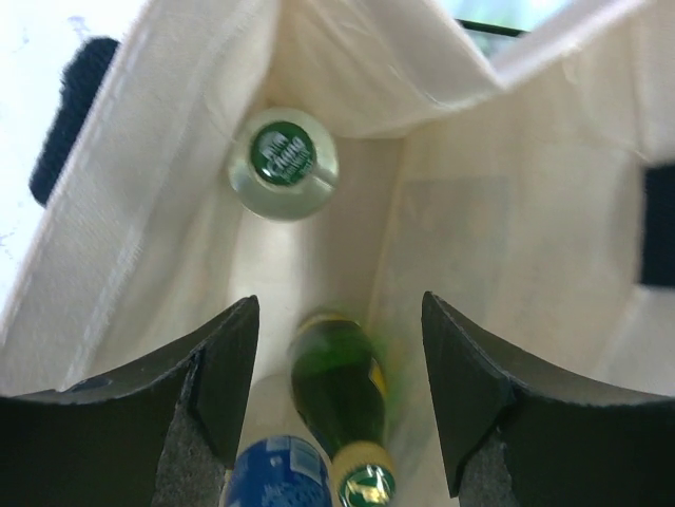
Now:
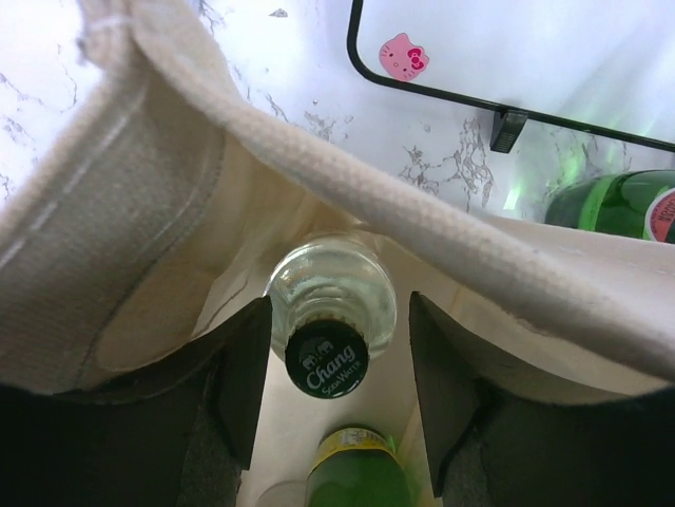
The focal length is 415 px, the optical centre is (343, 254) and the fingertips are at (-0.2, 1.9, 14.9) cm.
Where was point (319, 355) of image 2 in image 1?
[274, 146]
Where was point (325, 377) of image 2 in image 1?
[283, 164]
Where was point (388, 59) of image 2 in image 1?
out of view
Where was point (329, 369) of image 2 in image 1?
[283, 156]
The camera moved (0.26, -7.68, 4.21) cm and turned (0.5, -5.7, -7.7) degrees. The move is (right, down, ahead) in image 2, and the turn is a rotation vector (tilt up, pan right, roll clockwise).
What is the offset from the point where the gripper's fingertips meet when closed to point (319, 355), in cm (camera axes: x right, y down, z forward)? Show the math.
Match in image 1: (274, 146)
Lens distortion: small
With the camera's turn undone = (274, 146) rotated by (-0.5, 5.7, 7.7) degrees = (330, 145)
Parallax in y = 145 - 355 = -210 px
Pixels from centre = 145 - 254 = -109 px
Depth = (focal length * move down - pixels from centre * move ahead) / parallax = (415 * (-7.68) - (-109) * 4.21) / (-210) = (-3187.2 - (-458.89)) / (-210) = -2728.31 / (-210) = 13.0 cm
Right of the camera = (x - centre x) * depth / focal length = (319 - 343) * 13.0 / 415 = -0.8 cm
Down from the camera = (y - centre y) * depth / focal length = (355 - 254) * 13.0 / 415 = 3.2 cm
From the fingertips = (right, down, depth) - fingertips = (-0.8, 3.2, 13.0) - (-0.2, 1.9, 14.9) = (-0.6, 1.3, -1.9) cm
Between the fingers? yes
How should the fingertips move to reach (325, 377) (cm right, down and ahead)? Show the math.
Match in image 1: (283, 164)
Lens distortion: small
With the camera's turn undone = (283, 164) rotated by (-0.5, 5.7, 7.7) degrees = (337, 164)
Parallax in y = 164 - 377 = -213 px
Pixels from centre = 164 - 254 = -90 px
Depth = (focal length * move down - pixels from centre * move ahead) / parallax = (415 * (-7.68) - (-90) * 4.21) / (-213) = (-3187.2 - (-378.9)) / (-213) = -2808.3 / (-213) = 13.2 cm
Right of the camera = (x - centre x) * depth / focal length = (325 - 343) * 13.2 / 415 = -0.6 cm
Down from the camera = (y - centre y) * depth / focal length = (377 - 254) * 13.2 / 415 = 3.9 cm
From the fingertips = (right, down, depth) - fingertips = (-0.6, 3.9, 13.2) - (-0.2, 1.9, 14.9) = (-0.4, 2.0, -1.7) cm
Between the fingers? maybe
